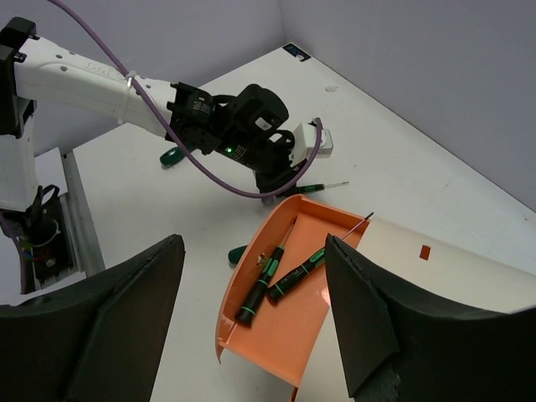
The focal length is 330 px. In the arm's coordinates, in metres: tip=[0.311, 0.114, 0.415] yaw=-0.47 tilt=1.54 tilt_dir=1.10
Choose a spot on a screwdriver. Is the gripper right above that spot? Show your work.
Screwdriver: pixel (295, 276)
Where the gripper would land: (292, 356)
Gap right in the image ≈ 0.006 m
Gap up in the image ≈ 0.078 m
Image right, in the arm's axes = (cos(yaw), sin(yaw)) = (cos(-0.47), sin(-0.47)) = (0.892, -0.453)
Image up, in the arm's axes = (-sin(yaw), cos(yaw)) = (0.453, 0.892)
Move = gap right × image right + gap up × image up = 0.006 × (0.892, -0.453) + 0.078 × (0.453, 0.892) = (0.041, 0.067) m
New position = tip + move = (0.311, 0.114) + (0.041, 0.067) = (0.352, 0.181) m
Distance to move = √(0.041² + 0.067²) = 0.079 m
Lined up (within 0.02 m)? 0.079 ≥ 0.02, so no
